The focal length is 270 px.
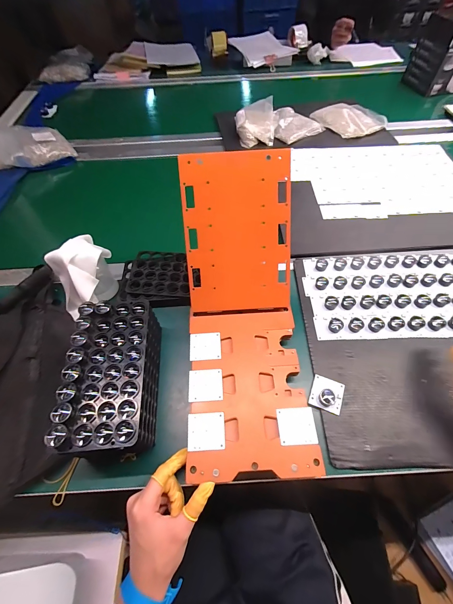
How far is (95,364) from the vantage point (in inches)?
13.72

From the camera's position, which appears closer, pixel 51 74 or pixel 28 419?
pixel 28 419

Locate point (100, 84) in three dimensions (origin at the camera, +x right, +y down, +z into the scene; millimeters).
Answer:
(-490, -848, 1047)

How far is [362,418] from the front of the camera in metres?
0.381

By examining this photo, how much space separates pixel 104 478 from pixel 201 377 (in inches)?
7.19

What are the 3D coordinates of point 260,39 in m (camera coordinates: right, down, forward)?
(0.144, -1.114, 1.137)

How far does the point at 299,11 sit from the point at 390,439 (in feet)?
5.878

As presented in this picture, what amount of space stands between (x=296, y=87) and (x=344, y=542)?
1577 millimetres

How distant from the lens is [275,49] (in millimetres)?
1080

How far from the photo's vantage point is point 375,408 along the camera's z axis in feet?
1.269

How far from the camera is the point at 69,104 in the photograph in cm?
98.6

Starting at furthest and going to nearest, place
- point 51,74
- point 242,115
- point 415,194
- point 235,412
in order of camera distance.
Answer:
point 51,74 > point 242,115 > point 415,194 > point 235,412

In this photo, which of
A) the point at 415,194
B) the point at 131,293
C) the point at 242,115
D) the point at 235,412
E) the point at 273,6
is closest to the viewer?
the point at 235,412

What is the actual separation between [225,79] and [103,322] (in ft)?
3.804

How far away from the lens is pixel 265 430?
1.153ft

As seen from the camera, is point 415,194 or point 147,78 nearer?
point 415,194

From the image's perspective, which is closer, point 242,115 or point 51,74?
point 242,115

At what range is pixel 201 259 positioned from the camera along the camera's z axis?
412 millimetres

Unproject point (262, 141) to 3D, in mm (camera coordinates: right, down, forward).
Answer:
(103, -456, 762)

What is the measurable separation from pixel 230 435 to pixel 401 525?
713 mm

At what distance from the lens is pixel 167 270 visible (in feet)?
1.655

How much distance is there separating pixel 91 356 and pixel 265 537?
39.2cm

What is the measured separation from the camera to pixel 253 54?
3.506ft
